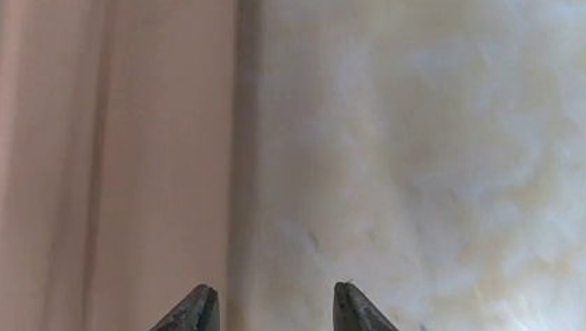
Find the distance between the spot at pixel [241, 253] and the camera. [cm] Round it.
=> 26 centimetres.
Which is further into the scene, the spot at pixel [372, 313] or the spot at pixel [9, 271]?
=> The spot at pixel [9, 271].
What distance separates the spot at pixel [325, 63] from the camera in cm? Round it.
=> 24 centimetres.
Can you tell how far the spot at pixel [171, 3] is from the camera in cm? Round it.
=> 22 centimetres.
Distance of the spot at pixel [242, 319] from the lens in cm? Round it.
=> 27 centimetres.
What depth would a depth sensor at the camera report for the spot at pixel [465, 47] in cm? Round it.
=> 21 centimetres.
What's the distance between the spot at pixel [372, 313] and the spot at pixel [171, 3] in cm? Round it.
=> 15 centimetres.
